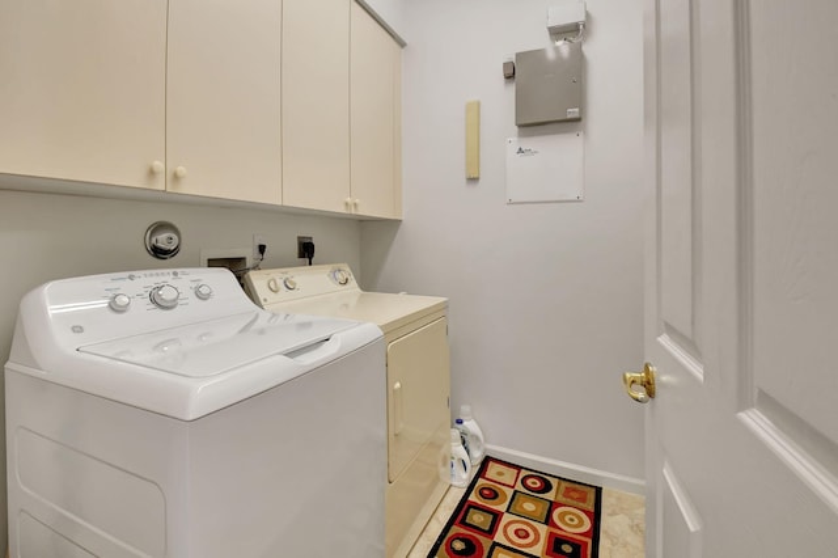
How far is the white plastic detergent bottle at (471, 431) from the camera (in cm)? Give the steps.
Opposite edges: (459, 407), (482, 458)
Real size ≈ 31.1 cm
Size in pixels = √((482 − 459)² + (458 − 407)²) = 56 px
Focal length ≈ 370 px
Depth = focal length × real size ÷ size in pixels = 370 × 31.1 ÷ 56 = 205.5 cm
